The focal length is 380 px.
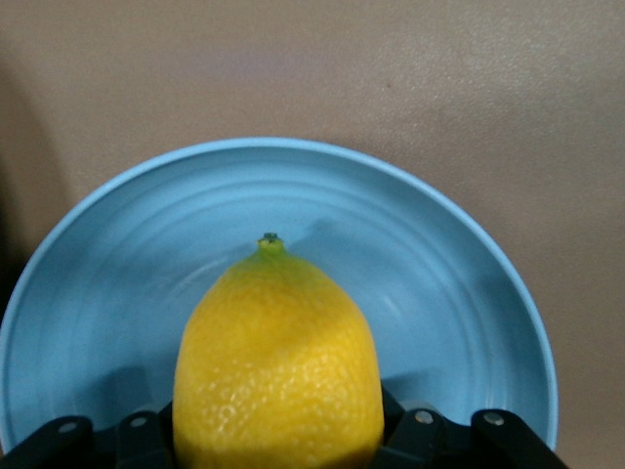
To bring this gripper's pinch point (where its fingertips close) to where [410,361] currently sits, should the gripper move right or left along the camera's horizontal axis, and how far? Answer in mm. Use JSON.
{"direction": "right", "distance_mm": 47}

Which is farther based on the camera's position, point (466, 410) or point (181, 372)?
point (466, 410)

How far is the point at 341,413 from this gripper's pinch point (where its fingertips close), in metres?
0.08

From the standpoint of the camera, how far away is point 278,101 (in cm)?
13.8

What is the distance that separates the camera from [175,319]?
0.474 feet

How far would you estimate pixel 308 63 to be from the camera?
0.445 feet

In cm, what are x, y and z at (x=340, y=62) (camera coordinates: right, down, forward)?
(0.9, -6.3, 13.5)

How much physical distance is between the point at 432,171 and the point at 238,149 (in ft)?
0.23

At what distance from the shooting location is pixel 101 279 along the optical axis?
5.34 inches

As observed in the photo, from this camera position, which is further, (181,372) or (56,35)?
(56,35)

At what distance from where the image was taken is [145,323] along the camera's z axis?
144 mm

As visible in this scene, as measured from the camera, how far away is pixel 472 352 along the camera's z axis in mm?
136

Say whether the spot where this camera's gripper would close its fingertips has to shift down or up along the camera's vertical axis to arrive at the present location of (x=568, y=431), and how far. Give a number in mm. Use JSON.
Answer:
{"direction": "down", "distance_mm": 21}

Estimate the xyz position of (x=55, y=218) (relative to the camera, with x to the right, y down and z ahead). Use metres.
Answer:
(-0.103, -0.007, 0.148)

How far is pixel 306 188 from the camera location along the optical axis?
0.415 feet

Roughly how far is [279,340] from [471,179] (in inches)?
3.71

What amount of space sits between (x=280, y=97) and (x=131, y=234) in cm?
7.3

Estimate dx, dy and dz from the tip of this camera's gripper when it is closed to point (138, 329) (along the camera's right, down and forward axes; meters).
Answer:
(-0.057, -0.024, -0.020)

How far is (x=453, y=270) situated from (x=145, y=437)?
105 mm

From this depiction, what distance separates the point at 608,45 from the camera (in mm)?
131

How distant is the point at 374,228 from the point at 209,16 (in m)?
0.10

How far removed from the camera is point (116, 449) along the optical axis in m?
0.10

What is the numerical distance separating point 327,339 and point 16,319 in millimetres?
109

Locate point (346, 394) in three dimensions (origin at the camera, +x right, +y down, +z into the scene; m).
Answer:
(0.008, 0.039, 0.094)
